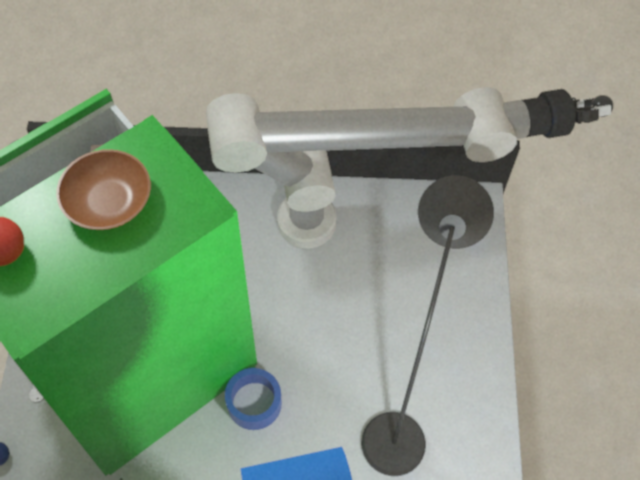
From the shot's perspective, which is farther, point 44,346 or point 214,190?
point 214,190

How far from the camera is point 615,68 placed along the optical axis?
2837mm

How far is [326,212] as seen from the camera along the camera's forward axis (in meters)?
1.790

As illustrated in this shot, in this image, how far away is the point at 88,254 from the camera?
45.12 inches

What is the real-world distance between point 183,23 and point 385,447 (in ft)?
5.813

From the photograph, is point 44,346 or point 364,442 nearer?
point 44,346

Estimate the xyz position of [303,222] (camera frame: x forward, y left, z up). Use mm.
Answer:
(1746, 32, 34)

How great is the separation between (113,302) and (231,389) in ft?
1.695

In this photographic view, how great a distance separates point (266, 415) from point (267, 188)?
0.495m

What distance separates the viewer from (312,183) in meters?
1.605

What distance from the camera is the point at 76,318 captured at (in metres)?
1.104

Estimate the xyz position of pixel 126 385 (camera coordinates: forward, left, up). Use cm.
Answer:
(134.1, 28.6, -21.5)

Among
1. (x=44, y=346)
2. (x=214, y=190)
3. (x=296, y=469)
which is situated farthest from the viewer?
(x=214, y=190)

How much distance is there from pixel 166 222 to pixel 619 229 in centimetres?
174.1

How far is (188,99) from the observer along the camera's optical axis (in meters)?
2.758

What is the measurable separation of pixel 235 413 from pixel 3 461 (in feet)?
1.325

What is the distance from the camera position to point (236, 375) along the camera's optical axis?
1613mm

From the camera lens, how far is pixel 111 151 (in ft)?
3.893

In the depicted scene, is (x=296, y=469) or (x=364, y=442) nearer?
(x=296, y=469)

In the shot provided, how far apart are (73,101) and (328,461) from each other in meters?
2.016

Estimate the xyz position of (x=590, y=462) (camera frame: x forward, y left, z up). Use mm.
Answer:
(2248, -670, -551)

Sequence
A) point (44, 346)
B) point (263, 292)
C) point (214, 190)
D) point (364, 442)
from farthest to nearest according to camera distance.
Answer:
point (263, 292) > point (364, 442) > point (214, 190) > point (44, 346)

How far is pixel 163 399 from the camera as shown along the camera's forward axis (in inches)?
58.28
